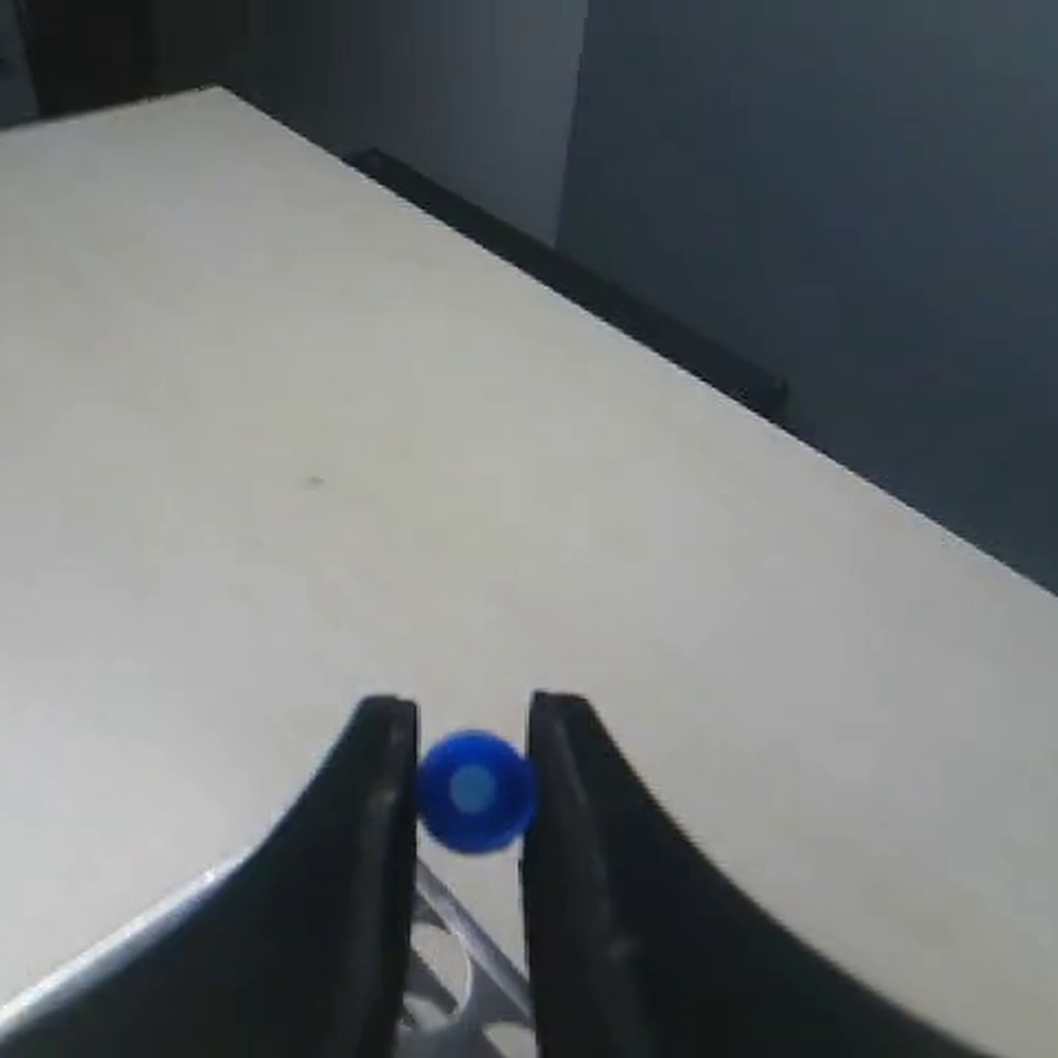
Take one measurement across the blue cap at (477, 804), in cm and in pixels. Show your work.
True span ≈ 1.2 cm
Endpoints: (477, 730), (477, 854)
Apparent span = 854 − 730 = 124 px
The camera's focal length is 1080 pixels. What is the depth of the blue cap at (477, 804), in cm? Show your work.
Depth = focal length × true span ÷ apparent span = 1080 × 1.2 ÷ 124 = 10.5 cm
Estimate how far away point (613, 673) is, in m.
0.39
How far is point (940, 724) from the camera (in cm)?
38.7
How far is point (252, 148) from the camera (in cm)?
72.1
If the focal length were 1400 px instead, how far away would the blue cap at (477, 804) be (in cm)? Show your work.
Depth = focal length × true span ÷ apparent span = 1400 × 1.2 ÷ 124 = 13.5 cm
